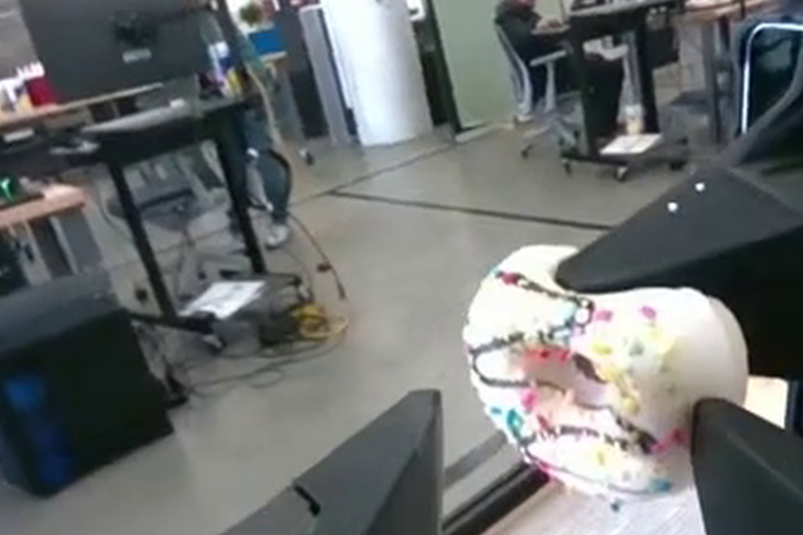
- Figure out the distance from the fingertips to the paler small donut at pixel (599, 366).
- From the fingertips, the distance to the paler small donut at pixel (599, 366) comes to 0.009 m.
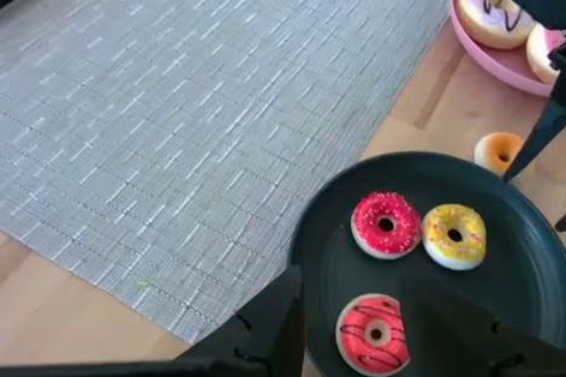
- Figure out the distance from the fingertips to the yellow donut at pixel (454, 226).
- From the fingertips, the distance to the yellow donut at pixel (454, 226) comes to 0.208 m.
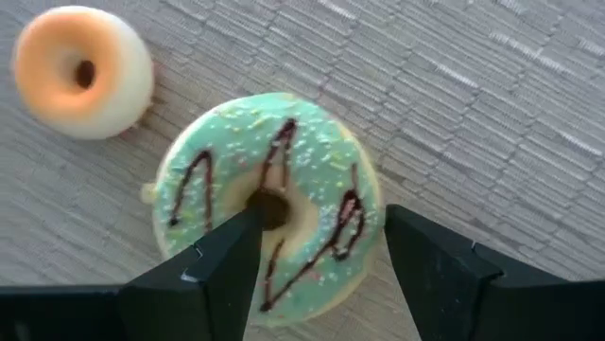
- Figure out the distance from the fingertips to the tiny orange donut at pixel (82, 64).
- From the fingertips, the distance to the tiny orange donut at pixel (82, 64) comes to 0.110 m.
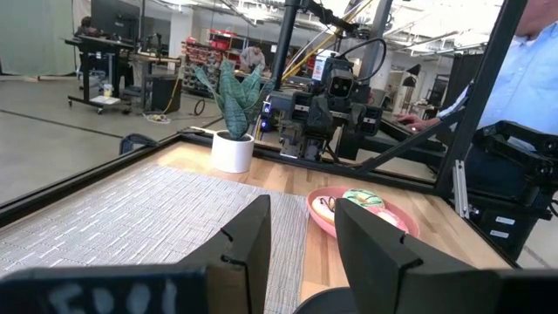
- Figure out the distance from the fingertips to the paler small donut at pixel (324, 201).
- From the fingertips, the distance to the paler small donut at pixel (324, 201) comes to 0.383 m.
